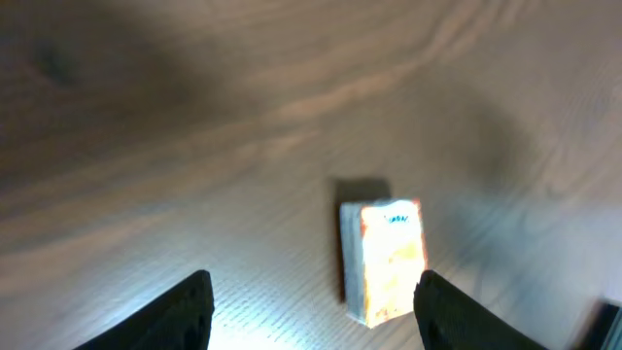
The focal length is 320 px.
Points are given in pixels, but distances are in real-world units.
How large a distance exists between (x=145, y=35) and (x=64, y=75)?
4.0 centimetres

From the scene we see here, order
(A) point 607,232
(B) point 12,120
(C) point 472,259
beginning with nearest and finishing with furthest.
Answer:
(B) point 12,120 < (C) point 472,259 < (A) point 607,232

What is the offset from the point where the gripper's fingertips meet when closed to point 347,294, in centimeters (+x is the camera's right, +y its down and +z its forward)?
(2.3, 4.3, 11.0)

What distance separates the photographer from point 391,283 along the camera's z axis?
0.629ft

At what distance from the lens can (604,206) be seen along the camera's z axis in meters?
0.426

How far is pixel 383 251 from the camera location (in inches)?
7.43

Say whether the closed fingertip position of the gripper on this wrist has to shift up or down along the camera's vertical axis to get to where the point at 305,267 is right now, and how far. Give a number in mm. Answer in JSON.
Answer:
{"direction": "down", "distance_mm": 24}

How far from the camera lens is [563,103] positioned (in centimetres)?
37.4

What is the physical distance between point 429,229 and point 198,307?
20.9 cm

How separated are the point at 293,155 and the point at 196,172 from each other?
0.189 ft

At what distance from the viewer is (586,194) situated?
39.9 cm

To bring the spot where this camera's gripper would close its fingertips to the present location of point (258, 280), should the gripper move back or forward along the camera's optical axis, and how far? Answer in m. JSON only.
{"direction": "forward", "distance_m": 0.086}

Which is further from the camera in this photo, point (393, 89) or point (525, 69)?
point (525, 69)

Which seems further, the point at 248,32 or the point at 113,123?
the point at 248,32

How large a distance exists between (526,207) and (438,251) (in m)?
0.141

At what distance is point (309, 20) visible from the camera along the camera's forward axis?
7.97 inches

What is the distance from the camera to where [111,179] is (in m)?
0.147

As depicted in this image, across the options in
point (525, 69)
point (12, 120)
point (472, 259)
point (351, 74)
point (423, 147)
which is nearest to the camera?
point (12, 120)

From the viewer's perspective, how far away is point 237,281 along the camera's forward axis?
0.175 m

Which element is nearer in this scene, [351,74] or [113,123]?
[113,123]

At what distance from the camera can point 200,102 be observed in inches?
6.62

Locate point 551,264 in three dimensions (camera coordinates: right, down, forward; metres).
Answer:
(0.268, 0.101, 0.351)

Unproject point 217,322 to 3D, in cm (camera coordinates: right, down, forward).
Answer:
(-5.2, 7.9, 16.9)

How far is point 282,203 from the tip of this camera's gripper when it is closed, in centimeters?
9.8

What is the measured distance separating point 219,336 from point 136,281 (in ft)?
0.175

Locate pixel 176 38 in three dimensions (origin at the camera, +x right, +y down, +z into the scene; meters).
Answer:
(-0.071, -0.071, 0.163)

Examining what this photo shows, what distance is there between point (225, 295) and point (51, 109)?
12.1 cm
